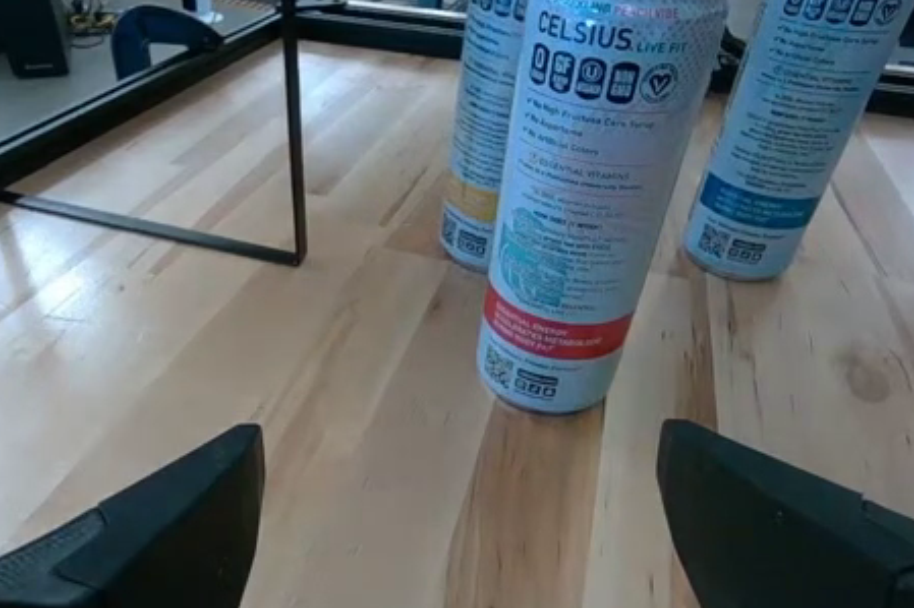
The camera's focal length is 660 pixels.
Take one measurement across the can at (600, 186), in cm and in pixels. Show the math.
True span: about 5.2 cm
Edges: (505, 171), (667, 197)
Span in the image = sqrt((667 - 505)^2 + (197 - 171)^2) = 164 px
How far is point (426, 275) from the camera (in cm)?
34.1
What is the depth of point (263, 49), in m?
0.632
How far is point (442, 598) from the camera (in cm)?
20.2
